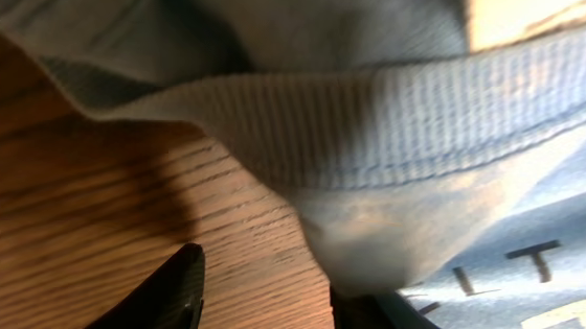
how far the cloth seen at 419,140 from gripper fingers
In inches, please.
The distance separating the cloth seen at 419,140 from the fingertips is 2.3 in.
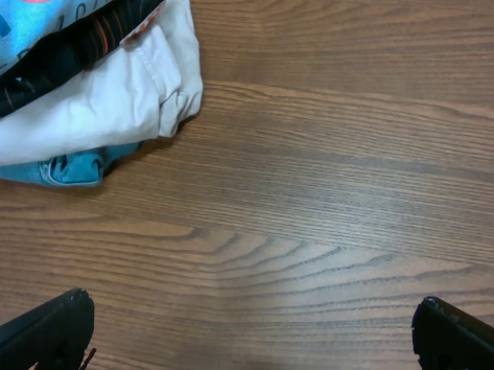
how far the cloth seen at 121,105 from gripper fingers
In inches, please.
The distance separating the cloth seen at 121,105 from the fingertips is 9.6 in.
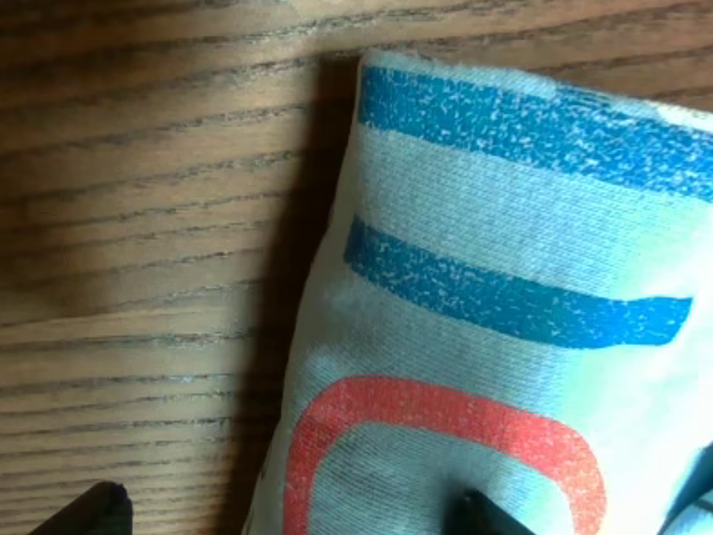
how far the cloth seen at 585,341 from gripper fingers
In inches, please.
The distance separating the cloth seen at 585,341 from the fingertips is 2.1 in.
